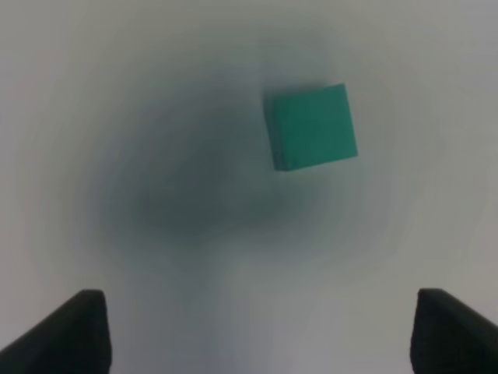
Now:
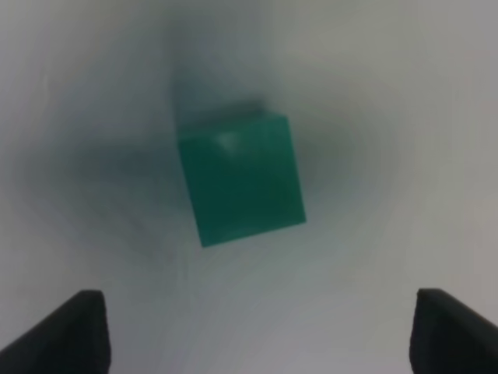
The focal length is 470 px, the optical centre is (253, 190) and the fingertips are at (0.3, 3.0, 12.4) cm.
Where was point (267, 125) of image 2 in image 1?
[331, 89]
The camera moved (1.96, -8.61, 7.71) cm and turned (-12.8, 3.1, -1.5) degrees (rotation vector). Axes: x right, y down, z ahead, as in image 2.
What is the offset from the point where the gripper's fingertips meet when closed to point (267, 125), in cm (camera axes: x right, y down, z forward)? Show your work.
Match in image 1: (331, 89)
Lens distortion: small
Without the rotation = (331, 89) rotated by (12.8, -3.1, 1.5) degrees = (314, -25)
Shift in y = -25 - 125 = -150 px
Pixels from centre = -25 - 190 = -215 px
Depth = (focal length * move down - pixels from centre * move ahead) / shift = (470 * (-8.61) - (-215) * 7.71) / (-150) = (-4046.7 - (-1657.65)) / (-150) = -2389.05 / (-150) = 15.9 cm
Right of the camera = (x - centre x) * depth / focal length = (267 - 253) * 15.9 / 470 = 0.5 cm
Down from the camera = (y - centre y) * depth / focal length = (125 - 190) * 15.9 / 470 = -2.2 cm
From the fingertips = (right, down, depth) - fingertips = (0.5, -2.2, 15.9) - (0.3, 3.0, 12.4) = (0.2, -5.2, 3.5) cm
Between the fingers? no
